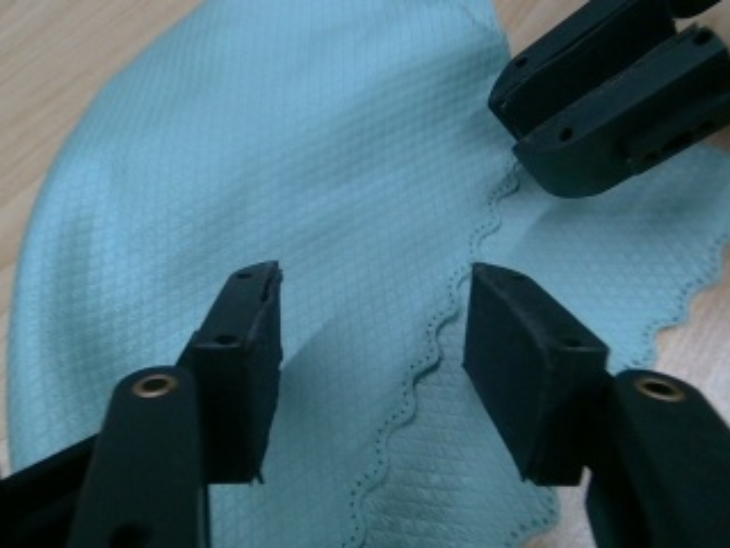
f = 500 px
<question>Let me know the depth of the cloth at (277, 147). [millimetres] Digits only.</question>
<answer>114</answer>
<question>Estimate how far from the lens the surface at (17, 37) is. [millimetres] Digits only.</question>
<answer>175</answer>
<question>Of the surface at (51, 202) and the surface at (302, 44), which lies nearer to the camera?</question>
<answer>surface at (51, 202)</answer>
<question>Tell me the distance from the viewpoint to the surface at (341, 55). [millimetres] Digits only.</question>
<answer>136</answer>
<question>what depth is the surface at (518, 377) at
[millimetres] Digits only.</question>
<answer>76</answer>
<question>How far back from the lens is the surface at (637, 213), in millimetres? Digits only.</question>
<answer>131</answer>
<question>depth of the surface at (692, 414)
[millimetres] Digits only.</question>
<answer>62</answer>
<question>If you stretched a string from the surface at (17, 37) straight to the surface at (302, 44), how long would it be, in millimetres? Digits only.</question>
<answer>121</answer>
